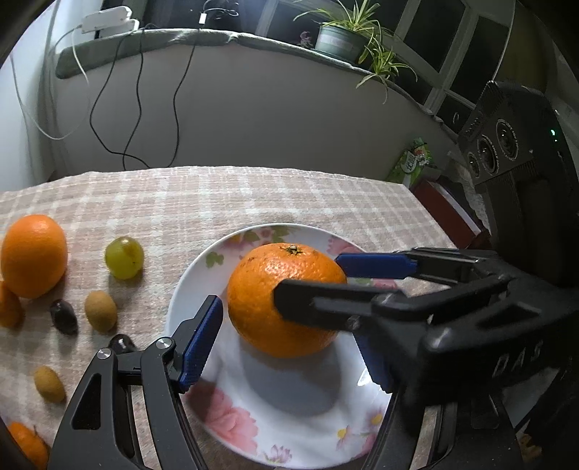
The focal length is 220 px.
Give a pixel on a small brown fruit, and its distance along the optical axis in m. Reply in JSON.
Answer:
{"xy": [100, 311], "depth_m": 0.103}

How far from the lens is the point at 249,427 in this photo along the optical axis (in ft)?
0.278

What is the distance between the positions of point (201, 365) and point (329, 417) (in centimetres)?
9.2

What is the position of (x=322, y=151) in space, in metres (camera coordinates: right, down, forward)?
(0.115, -0.278, 0.651)

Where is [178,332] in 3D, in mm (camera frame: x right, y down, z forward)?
(-46, 39, 82)

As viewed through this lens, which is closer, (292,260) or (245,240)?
(292,260)

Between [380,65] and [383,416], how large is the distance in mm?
592

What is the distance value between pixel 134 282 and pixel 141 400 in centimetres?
9.0

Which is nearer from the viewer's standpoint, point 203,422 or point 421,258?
point 203,422

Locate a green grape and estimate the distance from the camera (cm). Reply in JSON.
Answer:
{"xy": [124, 257], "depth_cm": 13.0}

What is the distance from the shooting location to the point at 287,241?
0.183 metres

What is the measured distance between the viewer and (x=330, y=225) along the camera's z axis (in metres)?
0.257

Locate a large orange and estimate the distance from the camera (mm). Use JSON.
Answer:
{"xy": [268, 300], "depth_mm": 102}

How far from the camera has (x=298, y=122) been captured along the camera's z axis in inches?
21.39

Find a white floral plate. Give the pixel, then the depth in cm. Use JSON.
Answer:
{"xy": [290, 416], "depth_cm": 10.4}

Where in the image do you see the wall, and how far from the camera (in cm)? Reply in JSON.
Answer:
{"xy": [253, 109], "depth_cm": 47.3}

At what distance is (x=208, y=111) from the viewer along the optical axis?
43.6 centimetres

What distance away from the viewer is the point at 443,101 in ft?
4.501

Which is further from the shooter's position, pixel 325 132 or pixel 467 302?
pixel 325 132

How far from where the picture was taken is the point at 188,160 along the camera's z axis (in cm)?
52.2

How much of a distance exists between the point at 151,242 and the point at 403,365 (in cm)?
19.7

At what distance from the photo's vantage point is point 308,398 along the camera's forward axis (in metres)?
0.121
